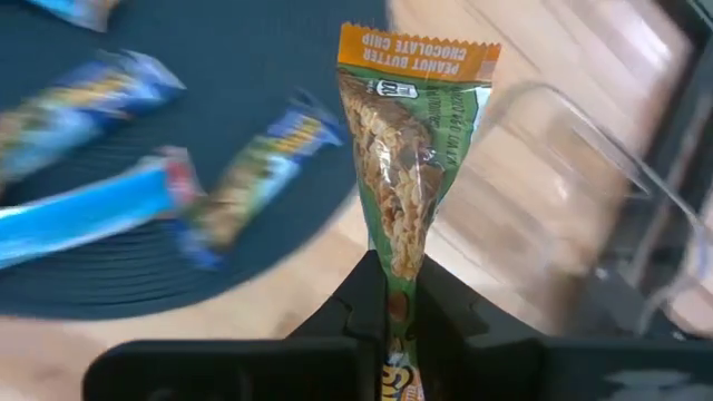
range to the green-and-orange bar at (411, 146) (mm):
88
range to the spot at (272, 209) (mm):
241
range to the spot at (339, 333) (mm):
60
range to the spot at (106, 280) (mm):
210
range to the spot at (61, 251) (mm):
204
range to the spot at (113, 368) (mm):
36
